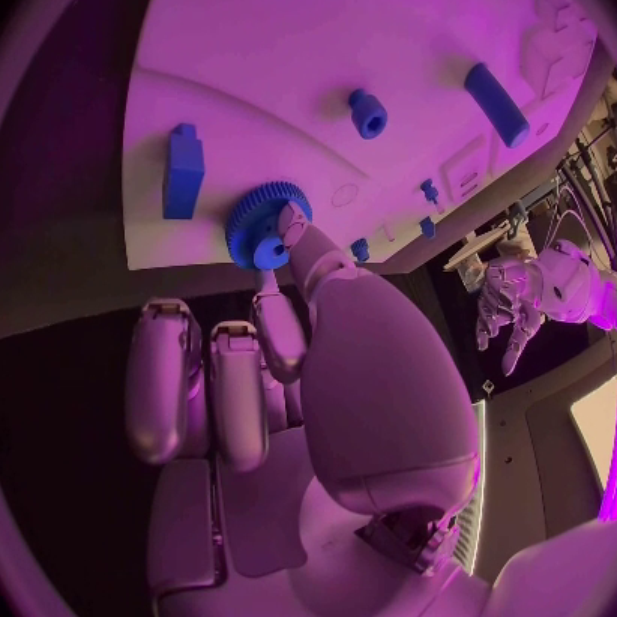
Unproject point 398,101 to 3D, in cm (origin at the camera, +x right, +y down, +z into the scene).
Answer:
(4.3, -8.2, 7.3)

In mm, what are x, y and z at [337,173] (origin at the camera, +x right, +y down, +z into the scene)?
(18, -72, 123)

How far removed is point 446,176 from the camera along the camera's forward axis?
0.162 metres

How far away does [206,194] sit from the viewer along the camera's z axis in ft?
0.313

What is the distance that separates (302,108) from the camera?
6.6 cm

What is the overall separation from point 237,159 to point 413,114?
0.318 ft

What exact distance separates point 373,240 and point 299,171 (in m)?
0.177

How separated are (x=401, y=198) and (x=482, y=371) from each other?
3119mm

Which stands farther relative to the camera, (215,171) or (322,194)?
(322,194)

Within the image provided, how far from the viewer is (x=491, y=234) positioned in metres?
1.038

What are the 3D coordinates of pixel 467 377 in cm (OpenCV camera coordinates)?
(219.4, 77.6, 221.8)

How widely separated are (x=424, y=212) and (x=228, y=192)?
250 millimetres

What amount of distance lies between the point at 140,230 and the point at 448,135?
212 mm

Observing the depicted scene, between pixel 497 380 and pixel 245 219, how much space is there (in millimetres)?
3341

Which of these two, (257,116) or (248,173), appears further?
(248,173)

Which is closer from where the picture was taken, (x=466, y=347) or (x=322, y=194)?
(x=322, y=194)

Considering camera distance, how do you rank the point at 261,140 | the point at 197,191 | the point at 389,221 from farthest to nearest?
the point at 389,221 > the point at 261,140 > the point at 197,191

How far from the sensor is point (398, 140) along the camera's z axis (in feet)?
0.328

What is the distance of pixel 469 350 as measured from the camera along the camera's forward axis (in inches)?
89.08

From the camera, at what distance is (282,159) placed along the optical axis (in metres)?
0.098

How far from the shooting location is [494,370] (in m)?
2.026

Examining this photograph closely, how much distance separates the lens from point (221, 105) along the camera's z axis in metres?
0.060

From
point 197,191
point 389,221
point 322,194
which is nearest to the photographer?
point 197,191
